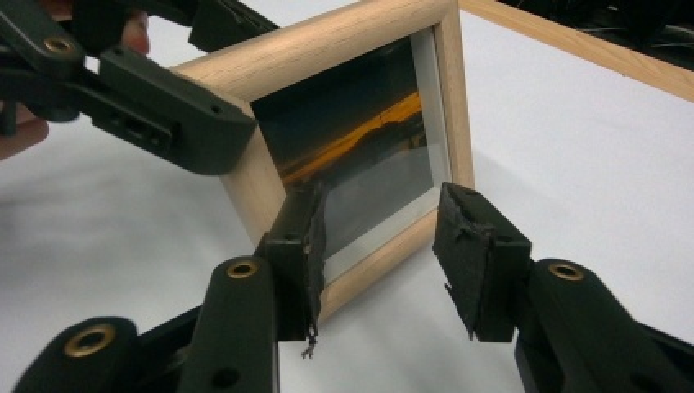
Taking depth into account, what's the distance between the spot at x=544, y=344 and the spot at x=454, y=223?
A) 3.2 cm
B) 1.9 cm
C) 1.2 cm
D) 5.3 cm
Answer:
A
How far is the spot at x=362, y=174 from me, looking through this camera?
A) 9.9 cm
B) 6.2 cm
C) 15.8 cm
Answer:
C
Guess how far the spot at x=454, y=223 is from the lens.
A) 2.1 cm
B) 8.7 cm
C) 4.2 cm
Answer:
B
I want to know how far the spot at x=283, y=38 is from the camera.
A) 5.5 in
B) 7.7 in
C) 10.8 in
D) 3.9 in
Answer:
D
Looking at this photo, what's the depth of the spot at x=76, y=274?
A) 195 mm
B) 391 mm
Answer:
A
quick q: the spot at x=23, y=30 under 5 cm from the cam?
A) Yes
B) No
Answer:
B
